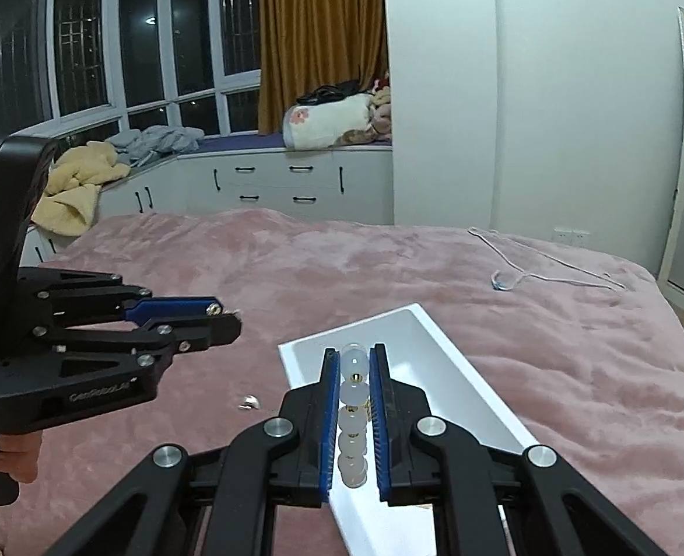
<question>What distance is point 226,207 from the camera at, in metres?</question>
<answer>around 2.044 m</answer>
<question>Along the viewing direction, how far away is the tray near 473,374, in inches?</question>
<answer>around 13.5 in</answer>
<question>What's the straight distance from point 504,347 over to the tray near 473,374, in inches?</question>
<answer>around 6.9 in</answer>
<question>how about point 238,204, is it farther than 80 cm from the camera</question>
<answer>yes</answer>
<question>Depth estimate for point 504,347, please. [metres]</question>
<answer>around 0.485 m</answer>
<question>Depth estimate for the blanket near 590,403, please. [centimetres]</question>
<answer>around 36.5 cm</answer>
